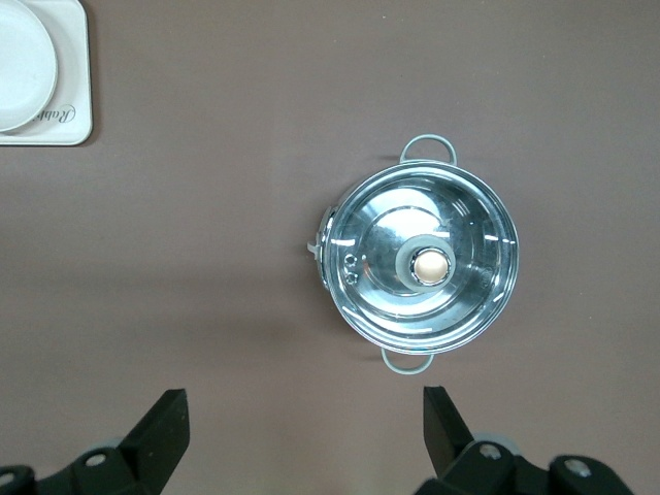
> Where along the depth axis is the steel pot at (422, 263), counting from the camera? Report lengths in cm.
about 44.5 cm
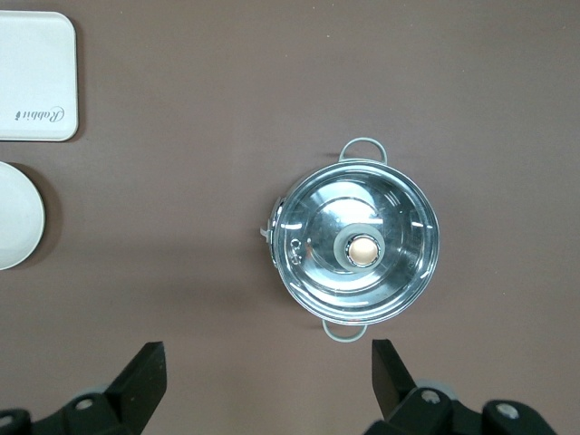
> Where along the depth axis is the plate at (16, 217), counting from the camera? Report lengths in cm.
about 63.3 cm
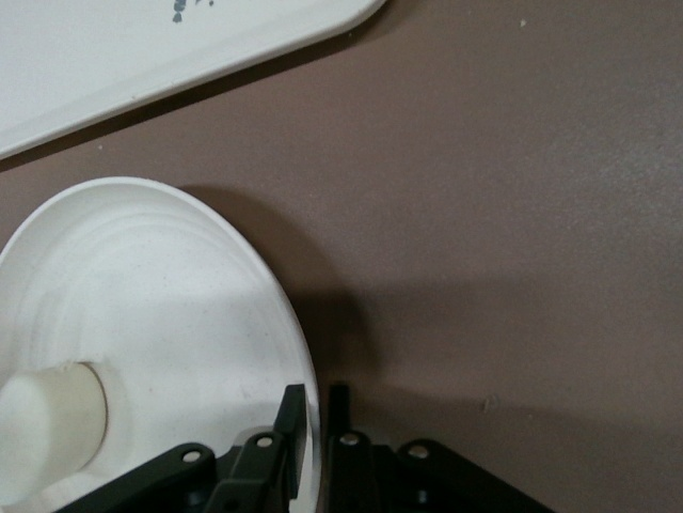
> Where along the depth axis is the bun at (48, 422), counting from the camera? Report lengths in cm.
about 18.6 cm
